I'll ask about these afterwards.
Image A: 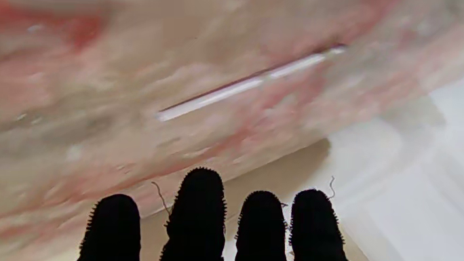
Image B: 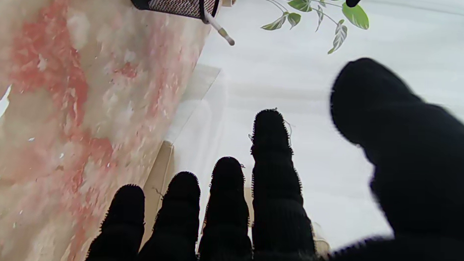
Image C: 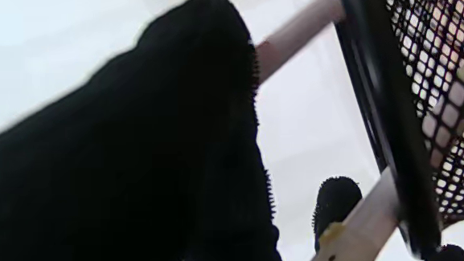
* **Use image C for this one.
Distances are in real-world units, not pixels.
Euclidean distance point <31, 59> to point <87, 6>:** 0.071 m
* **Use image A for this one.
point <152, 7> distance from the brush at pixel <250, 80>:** 0.125 m
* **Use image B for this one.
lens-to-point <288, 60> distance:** 0.762 m
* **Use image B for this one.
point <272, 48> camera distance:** 0.779 m
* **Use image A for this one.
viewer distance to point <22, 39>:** 0.177 m
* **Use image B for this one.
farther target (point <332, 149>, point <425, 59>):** point <425, 59>
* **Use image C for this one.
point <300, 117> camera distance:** 0.440 m
